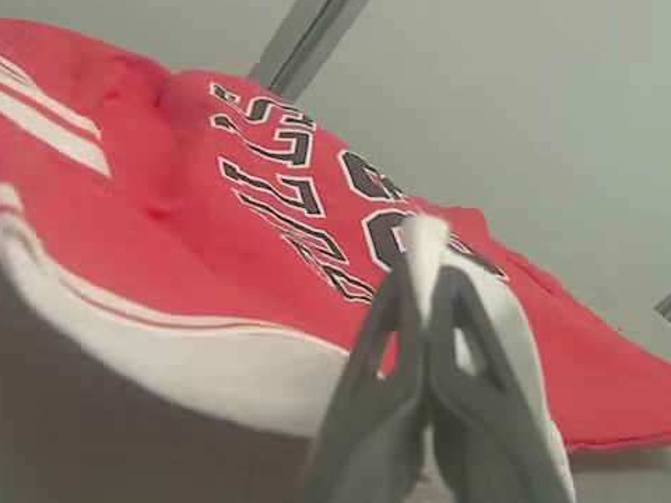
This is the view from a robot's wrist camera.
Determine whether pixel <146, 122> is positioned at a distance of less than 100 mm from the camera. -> no
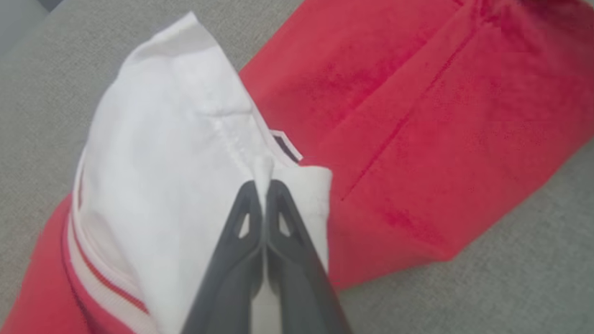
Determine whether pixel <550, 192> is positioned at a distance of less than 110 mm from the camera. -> no
